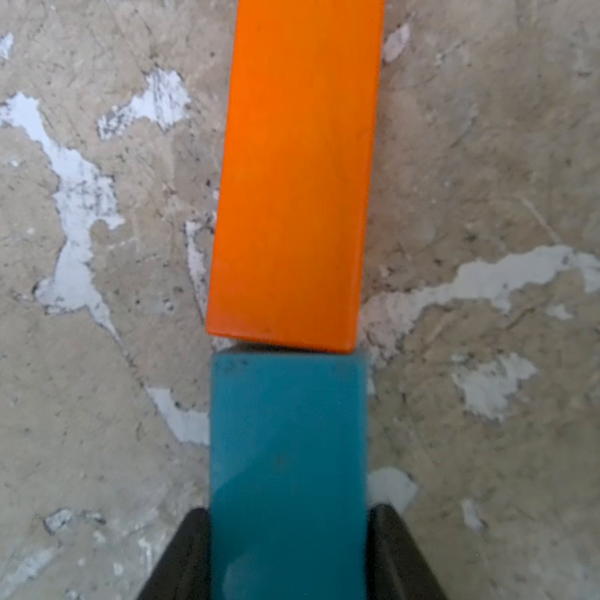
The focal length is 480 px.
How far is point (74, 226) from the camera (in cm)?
11.4
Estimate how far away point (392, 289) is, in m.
0.101
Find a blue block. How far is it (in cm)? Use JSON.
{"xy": [288, 401], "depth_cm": 8.9}
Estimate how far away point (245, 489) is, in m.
0.089
